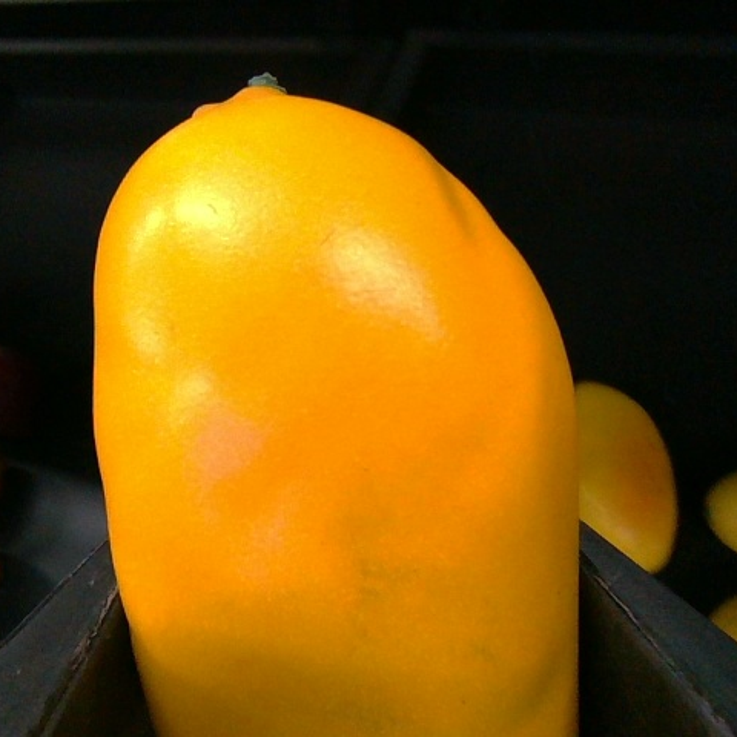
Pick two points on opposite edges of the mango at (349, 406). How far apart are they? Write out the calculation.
Actual size: about 5.6 cm
Endpoints: (94, 406), (575, 406)
Size in the image = 575 - 94 = 481 px
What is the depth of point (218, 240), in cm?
6.5
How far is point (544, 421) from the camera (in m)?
0.066
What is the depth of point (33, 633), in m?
0.067
